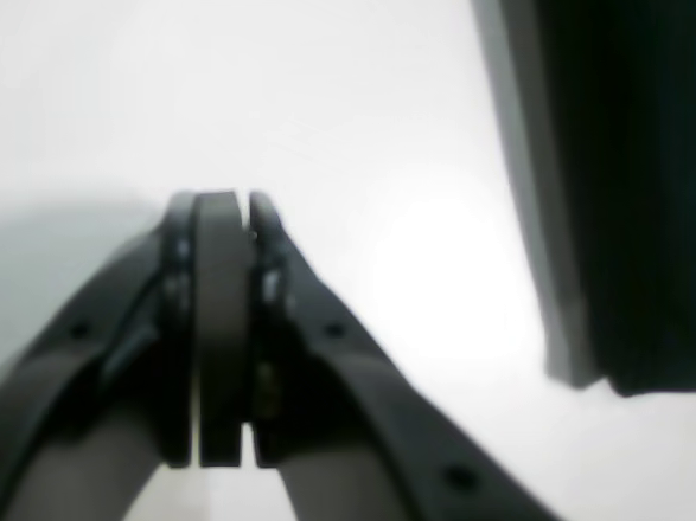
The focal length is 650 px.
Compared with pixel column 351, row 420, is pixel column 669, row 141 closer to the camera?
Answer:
No
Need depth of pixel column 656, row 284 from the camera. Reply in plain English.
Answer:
The distance between the camera and pixel column 656, row 284 comes out to 184 mm.
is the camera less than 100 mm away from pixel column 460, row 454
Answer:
Yes
